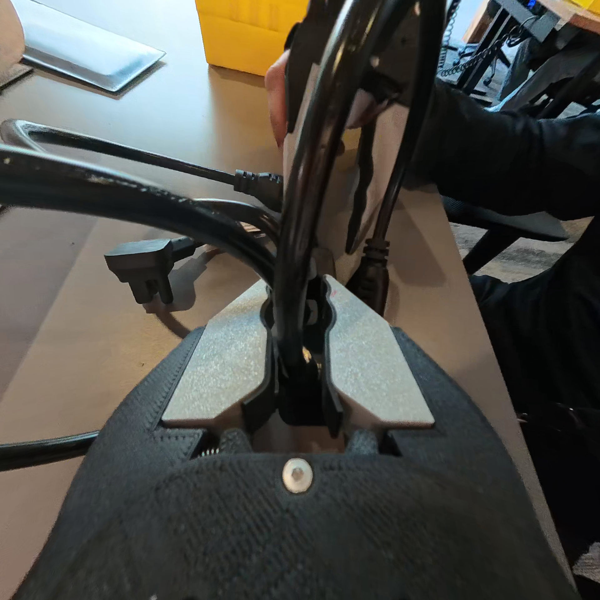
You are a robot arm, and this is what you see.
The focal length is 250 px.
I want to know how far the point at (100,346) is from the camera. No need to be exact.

~6 in

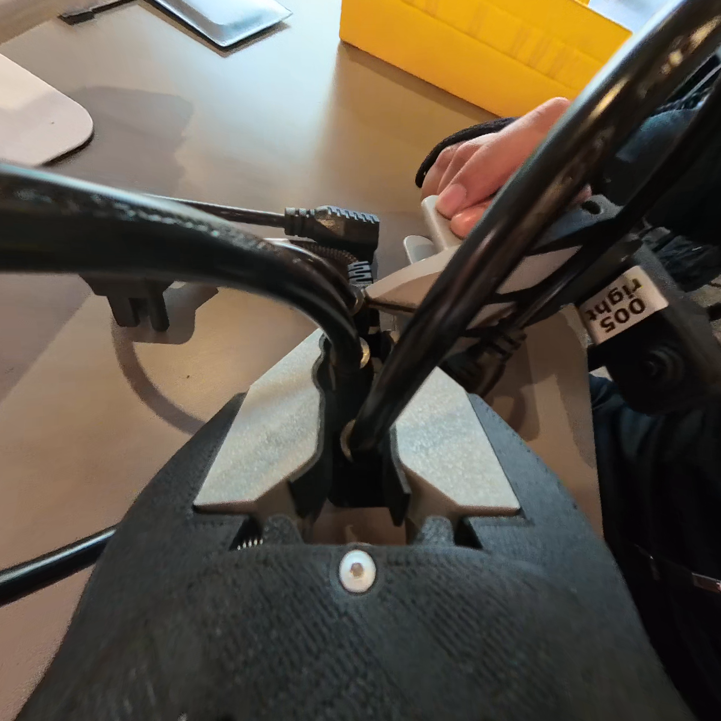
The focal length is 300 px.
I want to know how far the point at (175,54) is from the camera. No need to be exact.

~10 in

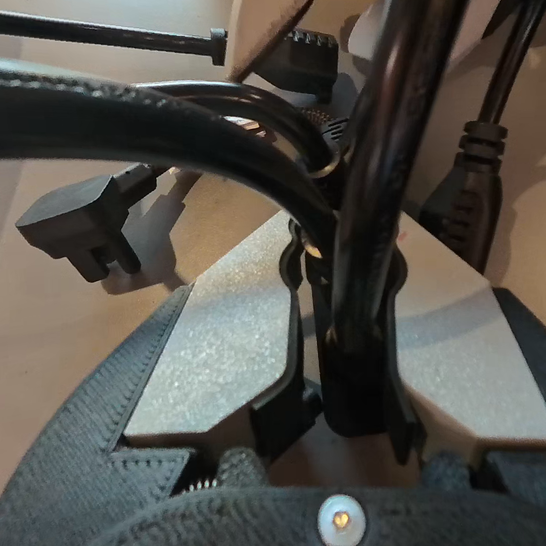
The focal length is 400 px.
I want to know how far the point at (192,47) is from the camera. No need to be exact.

~9 in

